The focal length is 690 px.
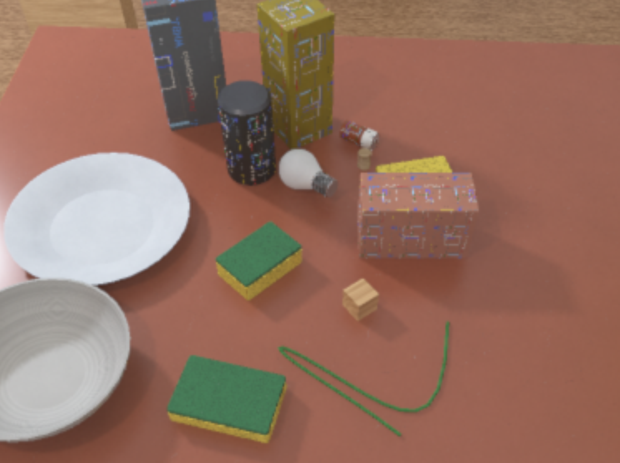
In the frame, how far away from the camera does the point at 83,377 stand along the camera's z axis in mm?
742

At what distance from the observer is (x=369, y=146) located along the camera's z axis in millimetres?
978

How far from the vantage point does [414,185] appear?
0.825 m

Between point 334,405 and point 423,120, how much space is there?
0.489 meters

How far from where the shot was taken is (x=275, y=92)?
3.153ft

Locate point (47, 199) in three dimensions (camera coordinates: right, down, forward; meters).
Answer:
(-0.338, -0.038, 0.915)

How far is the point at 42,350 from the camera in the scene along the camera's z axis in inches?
30.15

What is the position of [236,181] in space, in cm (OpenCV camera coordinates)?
(-9.7, -6.4, 94.5)

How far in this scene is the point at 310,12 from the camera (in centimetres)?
88.6

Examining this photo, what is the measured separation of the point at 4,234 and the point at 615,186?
0.790 metres

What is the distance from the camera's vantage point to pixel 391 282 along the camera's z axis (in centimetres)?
83.2

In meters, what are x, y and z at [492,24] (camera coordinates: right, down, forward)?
(0.674, -0.753, 2.661)

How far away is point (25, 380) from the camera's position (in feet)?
2.427

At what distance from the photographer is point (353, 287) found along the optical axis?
791 millimetres
